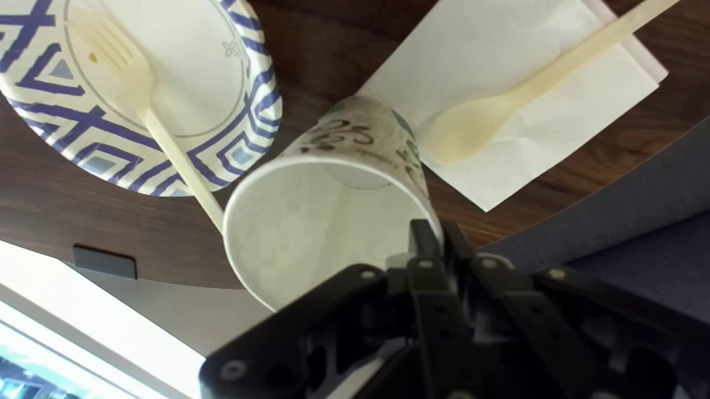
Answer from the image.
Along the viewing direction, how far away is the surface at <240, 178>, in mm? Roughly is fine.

284 mm

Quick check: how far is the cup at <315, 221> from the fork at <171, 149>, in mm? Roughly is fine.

96 mm

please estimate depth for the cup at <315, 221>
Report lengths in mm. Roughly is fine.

224 mm

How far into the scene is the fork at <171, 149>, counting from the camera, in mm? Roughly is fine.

237 mm

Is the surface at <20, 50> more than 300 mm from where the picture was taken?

Nope

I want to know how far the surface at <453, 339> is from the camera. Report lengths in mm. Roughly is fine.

86 mm

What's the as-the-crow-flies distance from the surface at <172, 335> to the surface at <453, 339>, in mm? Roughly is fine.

982 mm

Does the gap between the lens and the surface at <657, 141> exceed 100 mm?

Yep

